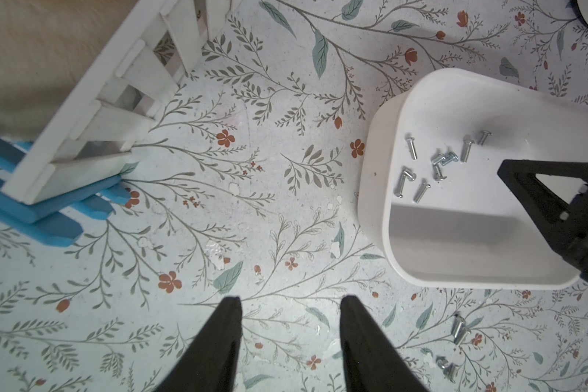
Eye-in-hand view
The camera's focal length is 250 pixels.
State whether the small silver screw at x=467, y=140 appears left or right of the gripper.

right

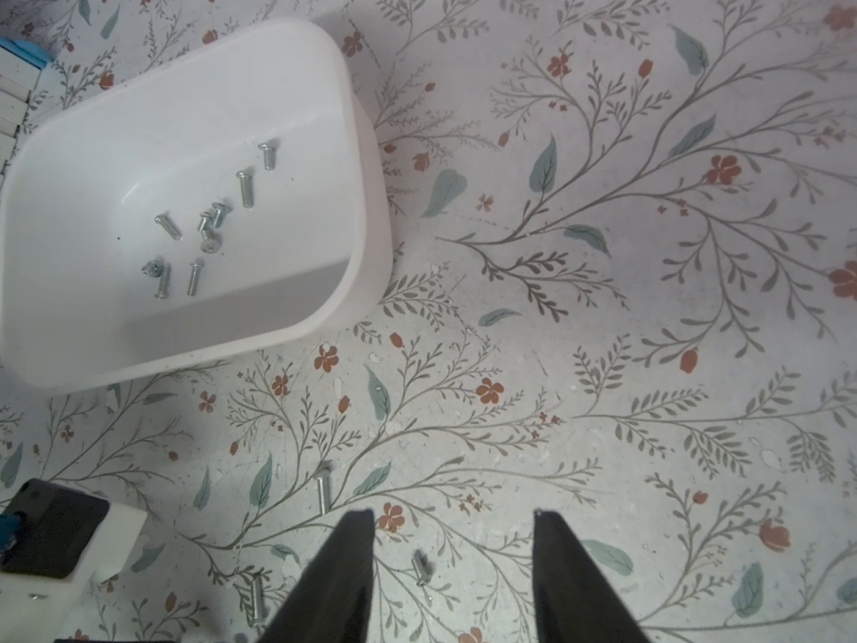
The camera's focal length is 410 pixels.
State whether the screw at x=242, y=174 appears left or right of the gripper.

left

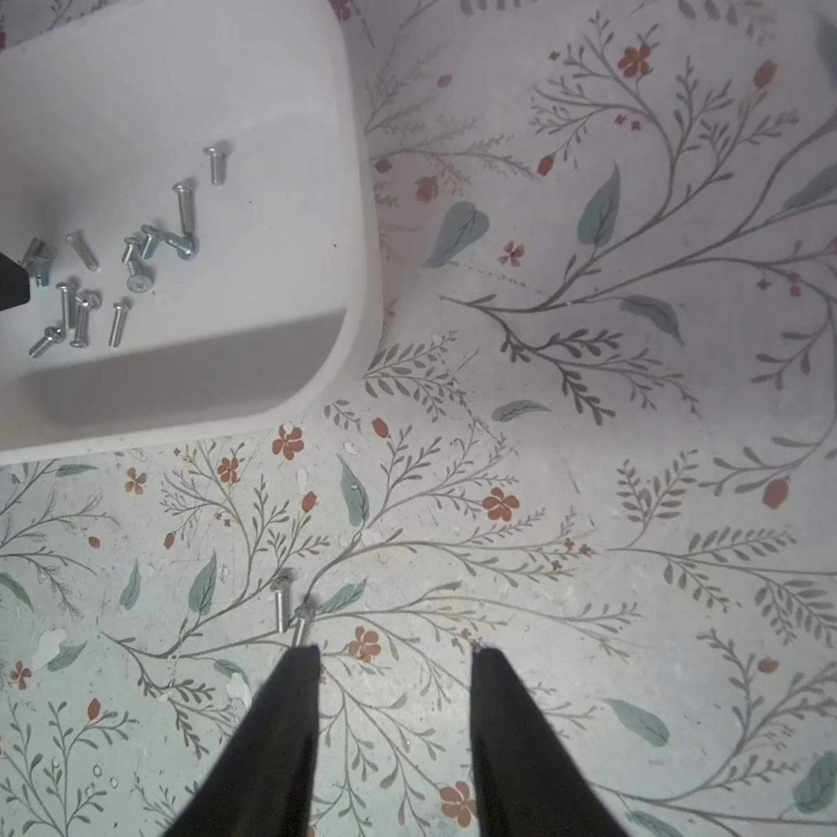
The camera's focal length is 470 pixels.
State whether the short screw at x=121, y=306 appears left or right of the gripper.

left

